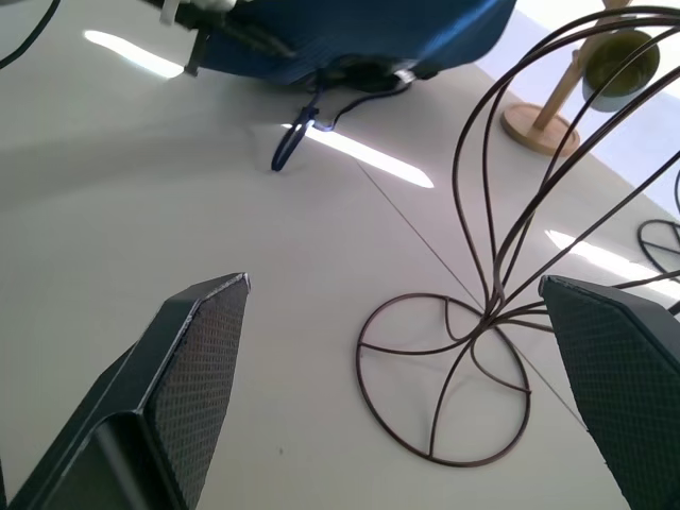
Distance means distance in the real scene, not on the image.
How far is the spot at pixel column 398, row 235 located from the spot at pixel column 525, row 403? Round it. Answer: 18 cm.
what's the gap in depth from the spot at pixel column 169, row 412 to the spot at pixel column 551, row 301
Round it. Answer: 4 cm.
What's the distance to the spot at pixel column 398, row 235 from the camera position? Round it. Answer: 41 cm.
Check which of the spot at pixel column 163, row 333 and the spot at pixel column 525, row 403 is farther from the camera. Answer: The spot at pixel column 525, row 403.
Are the camera and the spot at pixel column 562, row 353 less than 7.7 cm apart? True or false? Answer: False.
